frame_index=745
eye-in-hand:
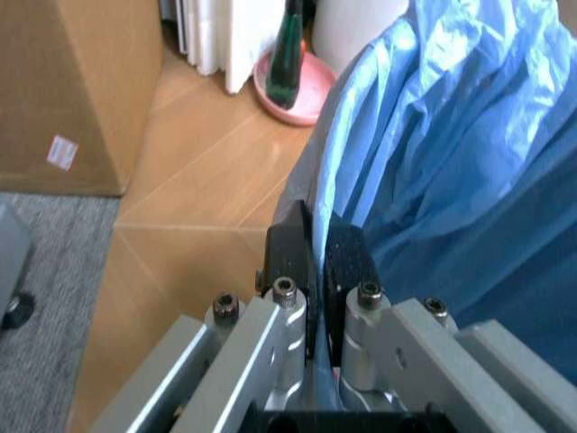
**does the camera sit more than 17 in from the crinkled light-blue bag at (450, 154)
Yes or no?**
no

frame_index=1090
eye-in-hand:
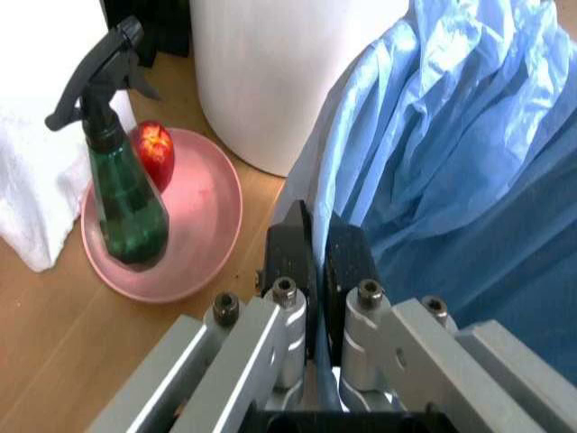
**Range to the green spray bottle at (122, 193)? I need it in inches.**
It's 12.2 in away.

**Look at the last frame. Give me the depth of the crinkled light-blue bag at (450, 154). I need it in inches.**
Somewhere near 7.3 in.

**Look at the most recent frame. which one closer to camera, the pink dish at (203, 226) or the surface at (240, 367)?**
It looks like the surface at (240, 367) is nearer.

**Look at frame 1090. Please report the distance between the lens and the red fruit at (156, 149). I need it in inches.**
About 15.2 in from the camera.

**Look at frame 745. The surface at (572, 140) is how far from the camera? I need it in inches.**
Looks like 6.4 in.

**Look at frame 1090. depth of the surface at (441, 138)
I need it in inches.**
Maybe 7.1 in.

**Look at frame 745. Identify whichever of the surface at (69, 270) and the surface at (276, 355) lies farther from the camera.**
The surface at (69, 270) is further away.

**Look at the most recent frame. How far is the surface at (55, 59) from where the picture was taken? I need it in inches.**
11.5 in.

